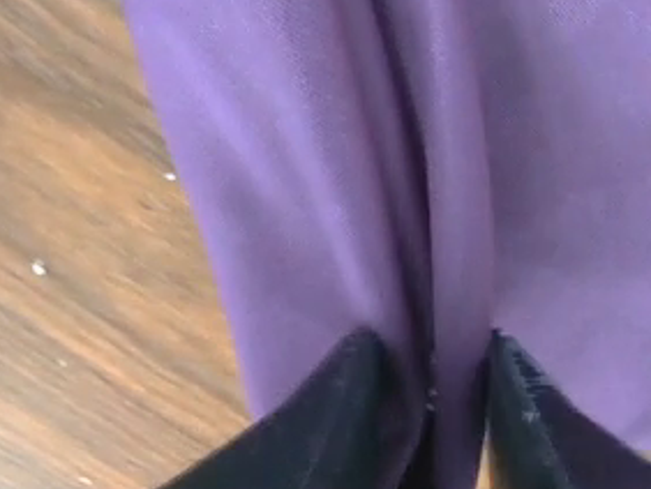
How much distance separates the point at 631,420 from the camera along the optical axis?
174mm

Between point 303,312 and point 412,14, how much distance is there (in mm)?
55

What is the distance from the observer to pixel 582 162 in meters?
0.14

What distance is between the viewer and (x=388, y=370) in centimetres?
14.3

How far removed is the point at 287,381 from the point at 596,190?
0.07 meters

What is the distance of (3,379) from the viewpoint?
0.24 meters

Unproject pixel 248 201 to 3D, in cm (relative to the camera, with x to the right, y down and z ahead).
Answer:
(-1.2, -0.7, 15.0)

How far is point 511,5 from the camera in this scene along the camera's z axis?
13.1cm

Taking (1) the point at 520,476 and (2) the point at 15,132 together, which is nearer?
(1) the point at 520,476

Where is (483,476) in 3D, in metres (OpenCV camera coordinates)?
(0.036, 0.053, 0.203)

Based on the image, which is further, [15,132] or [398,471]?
[15,132]

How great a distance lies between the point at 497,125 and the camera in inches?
5.63

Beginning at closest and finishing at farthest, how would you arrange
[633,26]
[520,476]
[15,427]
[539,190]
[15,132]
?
[520,476]
[633,26]
[539,190]
[15,132]
[15,427]

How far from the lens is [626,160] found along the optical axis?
0.462ft

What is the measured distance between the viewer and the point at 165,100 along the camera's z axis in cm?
15.1

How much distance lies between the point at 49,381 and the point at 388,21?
14.2 cm

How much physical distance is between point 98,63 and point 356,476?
0.303 ft

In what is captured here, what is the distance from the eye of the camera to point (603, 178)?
144 millimetres

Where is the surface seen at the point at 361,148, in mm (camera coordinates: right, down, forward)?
(5, -14, 131)

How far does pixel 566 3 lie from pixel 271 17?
42mm

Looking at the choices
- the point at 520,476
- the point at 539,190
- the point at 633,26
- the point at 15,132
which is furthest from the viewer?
the point at 15,132

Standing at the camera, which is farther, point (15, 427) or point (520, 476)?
point (15, 427)
